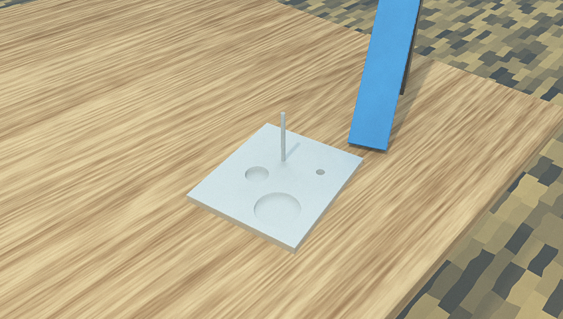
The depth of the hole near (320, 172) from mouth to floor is 0.2 inches.
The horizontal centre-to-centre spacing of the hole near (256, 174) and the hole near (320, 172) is 2.5 inches.
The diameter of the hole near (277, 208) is 1.7 inches.
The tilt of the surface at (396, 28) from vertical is 41°.
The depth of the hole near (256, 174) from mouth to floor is 0.2 inches.
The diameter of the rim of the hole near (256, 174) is 0.9 inches.
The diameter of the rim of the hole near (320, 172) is 0.3 inches.
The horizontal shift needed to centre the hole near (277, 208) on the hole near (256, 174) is 2.0 inches.
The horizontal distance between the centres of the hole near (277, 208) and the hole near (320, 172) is 2.5 inches.
